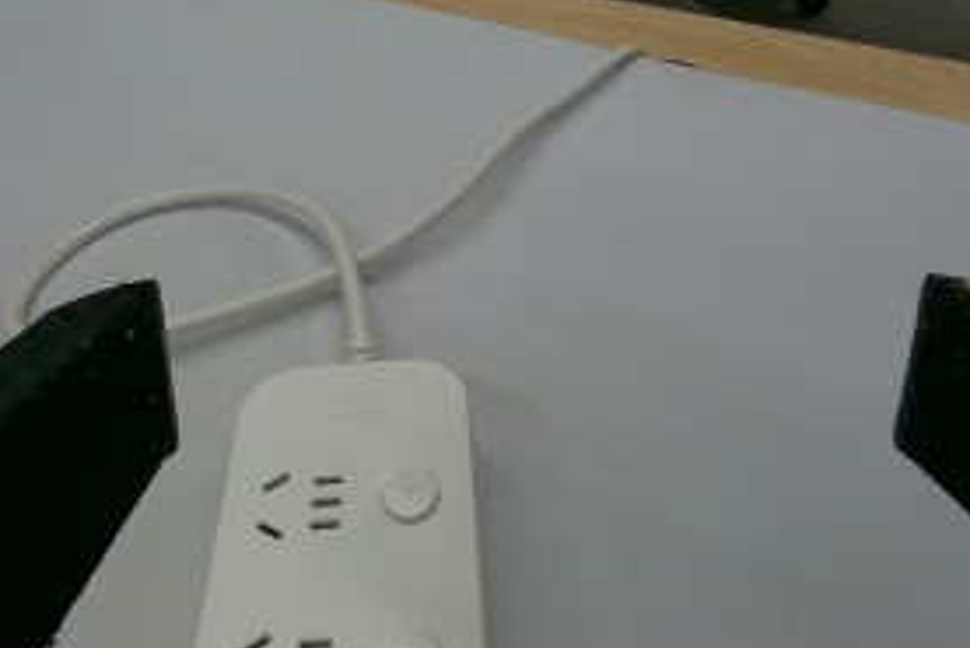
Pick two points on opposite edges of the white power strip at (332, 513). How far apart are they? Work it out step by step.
Physical size ≈ 6.6 cm
Edges: (222, 513), (474, 513)
Size in the image = 474 − 222 = 252 px
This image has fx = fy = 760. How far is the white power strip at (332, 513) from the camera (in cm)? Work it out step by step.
Depth = focal length × physical size ÷ size in the image = 760 × 6.6 ÷ 252 = 19.9 cm
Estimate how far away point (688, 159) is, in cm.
33.9
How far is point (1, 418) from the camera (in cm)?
6.4
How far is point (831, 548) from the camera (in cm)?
21.1
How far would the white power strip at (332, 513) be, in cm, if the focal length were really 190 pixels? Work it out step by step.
Depth = focal length × physical size ÷ size in the image = 190 × 6.6 ÷ 252 = 5.0 cm
